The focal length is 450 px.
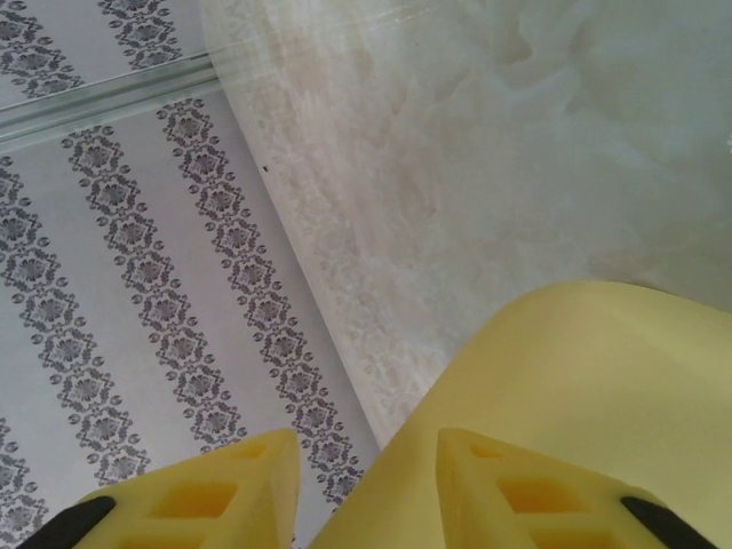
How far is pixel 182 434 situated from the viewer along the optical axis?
629mm

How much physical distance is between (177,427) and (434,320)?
522 mm

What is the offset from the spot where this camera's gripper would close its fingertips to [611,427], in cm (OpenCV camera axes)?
(5.9, 0.1, 1.6)

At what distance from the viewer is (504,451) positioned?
78 mm

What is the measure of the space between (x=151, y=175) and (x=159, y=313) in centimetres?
19.5

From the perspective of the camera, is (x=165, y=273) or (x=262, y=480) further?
(x=165, y=273)

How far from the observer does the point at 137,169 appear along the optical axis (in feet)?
2.05

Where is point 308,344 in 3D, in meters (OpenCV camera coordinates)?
(-0.088, 0.099, 0.678)

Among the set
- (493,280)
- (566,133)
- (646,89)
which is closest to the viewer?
(646,89)

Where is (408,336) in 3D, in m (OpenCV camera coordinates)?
(0.028, 0.038, 0.299)

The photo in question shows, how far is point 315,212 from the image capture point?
407mm

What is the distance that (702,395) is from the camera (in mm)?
96

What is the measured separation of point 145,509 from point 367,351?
0.39 m

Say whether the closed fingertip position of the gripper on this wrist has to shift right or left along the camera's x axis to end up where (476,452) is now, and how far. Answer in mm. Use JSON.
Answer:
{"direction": "right", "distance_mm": 19}

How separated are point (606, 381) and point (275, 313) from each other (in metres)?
0.59

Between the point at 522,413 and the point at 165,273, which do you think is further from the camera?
the point at 165,273

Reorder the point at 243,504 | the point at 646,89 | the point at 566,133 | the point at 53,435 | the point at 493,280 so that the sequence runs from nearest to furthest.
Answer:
the point at 243,504
the point at 646,89
the point at 566,133
the point at 493,280
the point at 53,435

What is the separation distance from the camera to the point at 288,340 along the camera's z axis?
67.1 centimetres

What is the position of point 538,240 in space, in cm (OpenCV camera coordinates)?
(5.2, -1.2, 13.7)

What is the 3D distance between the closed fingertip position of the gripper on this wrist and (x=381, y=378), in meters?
0.35

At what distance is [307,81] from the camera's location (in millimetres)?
277

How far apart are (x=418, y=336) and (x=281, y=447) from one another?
8.17 inches

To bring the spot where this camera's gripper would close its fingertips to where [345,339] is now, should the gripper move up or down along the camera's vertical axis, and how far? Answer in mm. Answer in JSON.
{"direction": "down", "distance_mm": 36}

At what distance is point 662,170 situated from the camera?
9.1cm

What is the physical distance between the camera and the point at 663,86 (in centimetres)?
8.4

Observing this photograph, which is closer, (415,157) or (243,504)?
(243,504)

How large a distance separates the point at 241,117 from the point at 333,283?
267 millimetres
